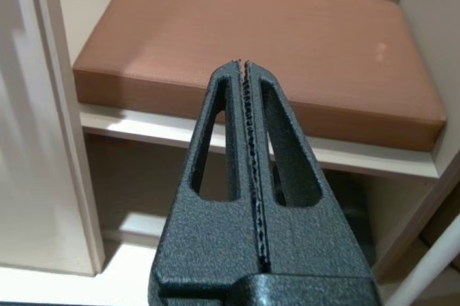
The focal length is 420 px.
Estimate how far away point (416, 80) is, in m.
0.827
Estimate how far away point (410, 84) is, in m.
0.816
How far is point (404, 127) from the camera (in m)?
0.772
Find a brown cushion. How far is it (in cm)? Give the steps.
Position in the image: (186, 22)
Opposite edges: (94, 30), (430, 79)
Span in the image = sqrt((430 - 94)**2 + (79 - 30)**2) = 340 px
Actual span ~ 68.6 cm
Depth = focal length * actual span / span in the image = 420 * 68.6 / 340 = 84.7 cm
